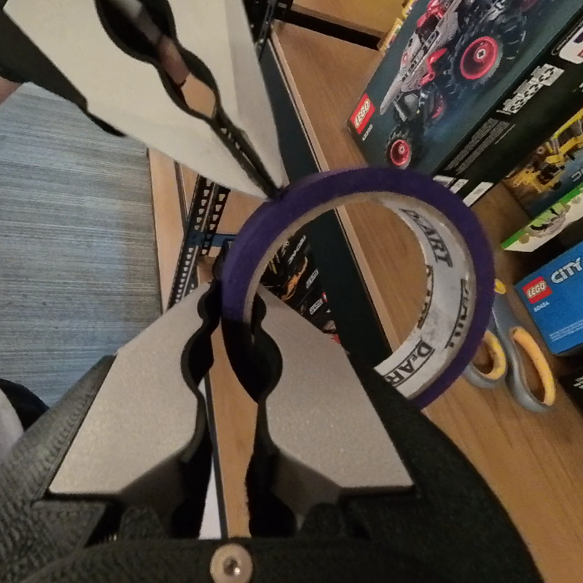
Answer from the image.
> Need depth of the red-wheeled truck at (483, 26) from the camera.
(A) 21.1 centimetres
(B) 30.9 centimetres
B
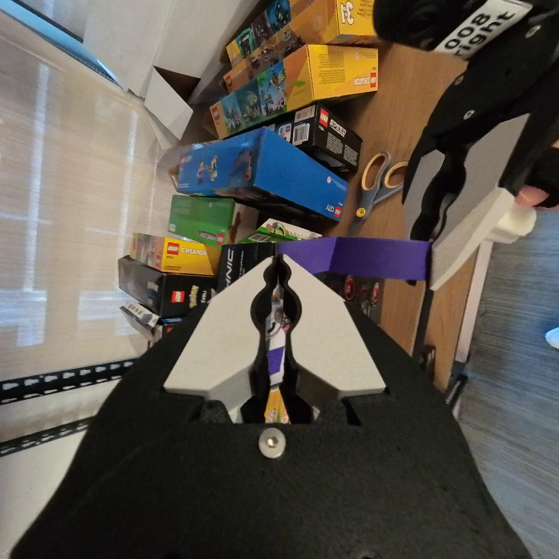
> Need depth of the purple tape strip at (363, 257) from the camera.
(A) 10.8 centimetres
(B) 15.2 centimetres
B
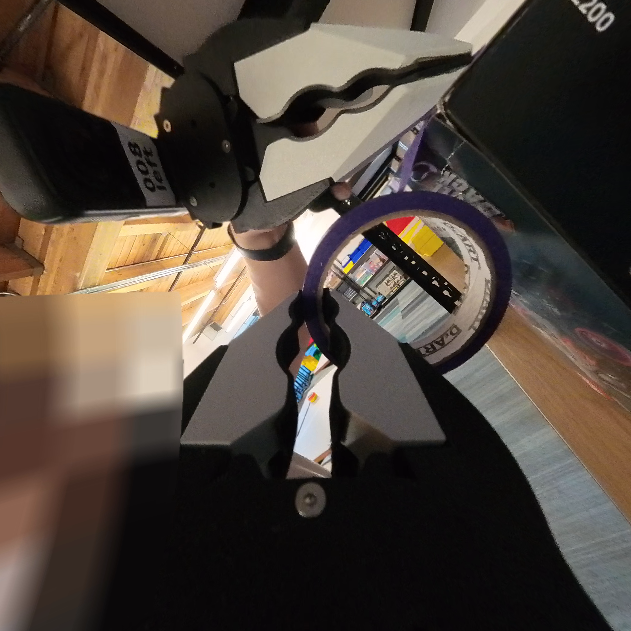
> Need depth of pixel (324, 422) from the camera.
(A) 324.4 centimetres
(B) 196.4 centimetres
B
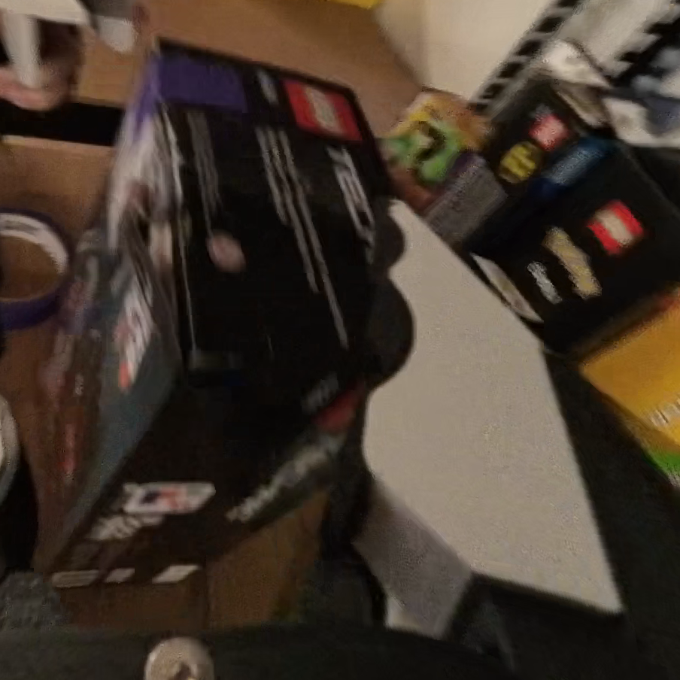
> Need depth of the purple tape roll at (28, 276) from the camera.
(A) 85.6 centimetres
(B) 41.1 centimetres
B
